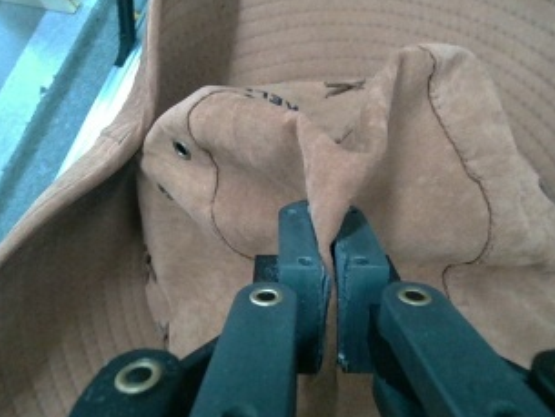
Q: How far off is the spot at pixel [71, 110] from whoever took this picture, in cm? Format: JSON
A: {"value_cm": 132.1}
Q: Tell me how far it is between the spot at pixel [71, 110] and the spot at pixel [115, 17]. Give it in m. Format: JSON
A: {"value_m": 0.369}
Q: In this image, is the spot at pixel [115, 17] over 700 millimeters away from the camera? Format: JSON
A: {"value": true}
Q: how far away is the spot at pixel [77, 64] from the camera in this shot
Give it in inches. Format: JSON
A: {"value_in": 53.9}
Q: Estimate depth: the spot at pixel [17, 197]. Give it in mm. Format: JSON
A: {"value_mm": 1264}
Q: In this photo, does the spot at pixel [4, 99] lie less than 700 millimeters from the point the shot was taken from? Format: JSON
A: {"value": false}
